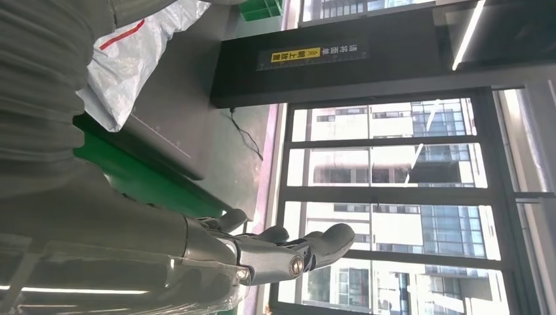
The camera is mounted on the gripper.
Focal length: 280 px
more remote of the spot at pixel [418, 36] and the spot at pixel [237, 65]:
The spot at pixel [237, 65].
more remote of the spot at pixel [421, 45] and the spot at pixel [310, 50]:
The spot at pixel [310, 50].
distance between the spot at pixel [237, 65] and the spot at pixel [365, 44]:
24 cm.
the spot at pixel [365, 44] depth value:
48 cm.
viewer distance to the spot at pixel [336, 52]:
49 cm.
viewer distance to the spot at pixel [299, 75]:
50 cm.
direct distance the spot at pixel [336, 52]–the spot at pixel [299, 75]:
7 cm.
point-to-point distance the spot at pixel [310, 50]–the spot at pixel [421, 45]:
18 cm.
